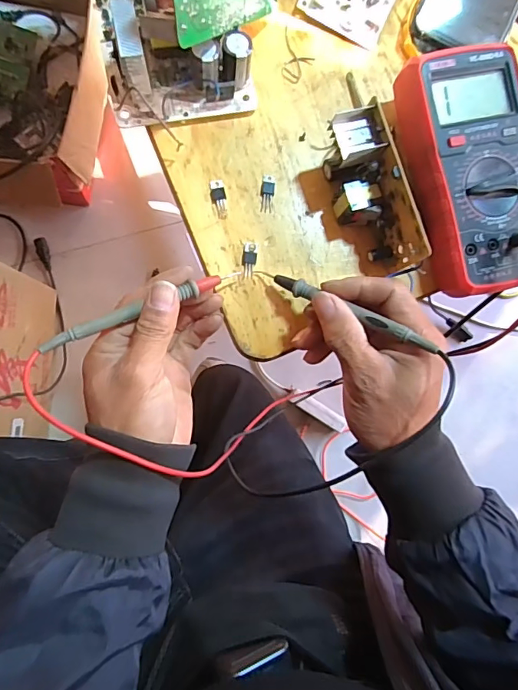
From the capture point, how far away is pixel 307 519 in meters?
0.546

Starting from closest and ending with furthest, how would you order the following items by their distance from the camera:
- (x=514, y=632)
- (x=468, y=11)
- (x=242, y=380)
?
(x=514, y=632) < (x=468, y=11) < (x=242, y=380)

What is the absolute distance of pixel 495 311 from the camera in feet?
3.216

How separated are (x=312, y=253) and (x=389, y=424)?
0.479ft

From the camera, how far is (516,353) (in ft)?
3.169

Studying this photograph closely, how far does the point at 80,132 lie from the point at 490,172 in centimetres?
64.4

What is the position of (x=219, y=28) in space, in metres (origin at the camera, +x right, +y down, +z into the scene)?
(-0.027, -0.221, 0.317)

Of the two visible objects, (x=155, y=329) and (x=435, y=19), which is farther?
(x=435, y=19)

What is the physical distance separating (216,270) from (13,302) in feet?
1.451

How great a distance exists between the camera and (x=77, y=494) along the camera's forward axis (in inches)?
11.68

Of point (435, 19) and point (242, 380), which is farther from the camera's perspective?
point (242, 380)

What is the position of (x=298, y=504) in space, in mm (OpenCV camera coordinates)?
(46, 186, 552)

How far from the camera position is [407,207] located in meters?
0.317

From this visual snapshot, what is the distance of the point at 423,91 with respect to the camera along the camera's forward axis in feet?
1.067

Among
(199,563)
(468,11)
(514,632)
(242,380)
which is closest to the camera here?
(514,632)

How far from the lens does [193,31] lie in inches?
11.60

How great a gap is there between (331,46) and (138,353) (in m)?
0.297

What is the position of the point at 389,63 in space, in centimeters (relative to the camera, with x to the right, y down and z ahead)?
(11.1, -23.9, 38.1)

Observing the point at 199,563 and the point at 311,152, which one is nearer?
the point at 311,152

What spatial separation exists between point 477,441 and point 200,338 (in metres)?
0.782

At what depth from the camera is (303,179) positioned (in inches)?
14.46

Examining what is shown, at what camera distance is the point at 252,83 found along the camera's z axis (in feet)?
1.185

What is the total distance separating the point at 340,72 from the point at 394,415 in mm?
283
